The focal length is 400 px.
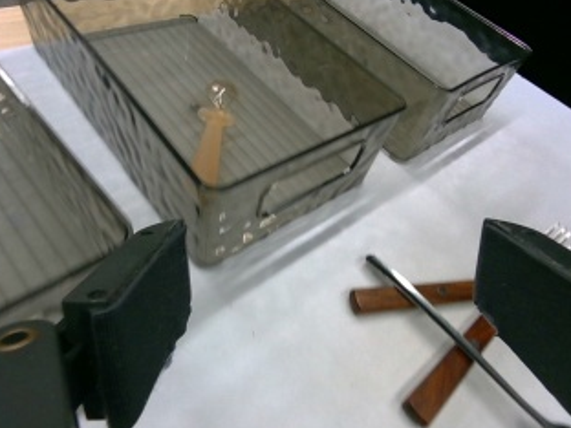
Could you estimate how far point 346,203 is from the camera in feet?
0.97

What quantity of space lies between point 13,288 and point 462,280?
273mm

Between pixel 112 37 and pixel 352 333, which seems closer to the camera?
pixel 352 333

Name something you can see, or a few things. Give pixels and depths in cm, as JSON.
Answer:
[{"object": "pale wooden spoon", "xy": [209, 145], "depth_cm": 28.0}]

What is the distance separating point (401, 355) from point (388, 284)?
4.7 cm

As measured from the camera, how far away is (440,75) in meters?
0.42

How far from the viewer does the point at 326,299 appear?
0.24 metres

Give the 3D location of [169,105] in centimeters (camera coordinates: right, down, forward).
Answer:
(-9.2, -8.6, 31.9)

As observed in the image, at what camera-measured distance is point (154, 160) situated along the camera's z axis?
0.22 metres

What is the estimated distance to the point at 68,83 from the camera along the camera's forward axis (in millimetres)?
290

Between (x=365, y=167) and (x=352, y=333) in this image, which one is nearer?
(x=352, y=333)

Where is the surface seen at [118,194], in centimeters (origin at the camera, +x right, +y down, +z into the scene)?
(-10.8, -1.2, 26.1)

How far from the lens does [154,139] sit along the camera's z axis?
0.20 meters

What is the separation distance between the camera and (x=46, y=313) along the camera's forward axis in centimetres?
14.6

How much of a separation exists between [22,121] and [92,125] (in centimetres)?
7.3

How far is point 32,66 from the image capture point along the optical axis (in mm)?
316

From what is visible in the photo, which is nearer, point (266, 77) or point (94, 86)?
point (94, 86)

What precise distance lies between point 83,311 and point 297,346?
175 millimetres
